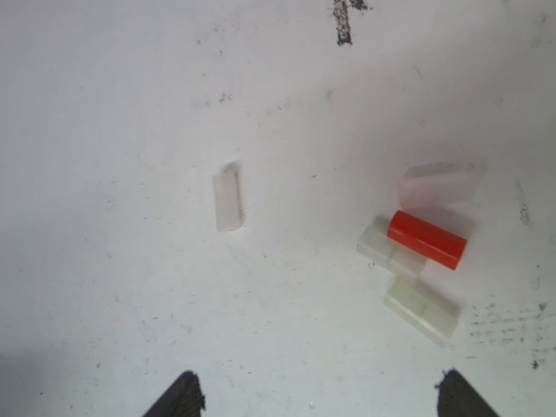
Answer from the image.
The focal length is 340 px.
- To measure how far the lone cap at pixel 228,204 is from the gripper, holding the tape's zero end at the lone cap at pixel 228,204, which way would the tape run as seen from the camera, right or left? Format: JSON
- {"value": "right"}
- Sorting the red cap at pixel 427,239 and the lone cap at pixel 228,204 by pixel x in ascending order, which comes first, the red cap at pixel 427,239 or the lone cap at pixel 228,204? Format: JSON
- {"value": "the lone cap"}
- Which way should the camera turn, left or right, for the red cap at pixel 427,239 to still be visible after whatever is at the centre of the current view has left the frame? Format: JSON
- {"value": "right"}
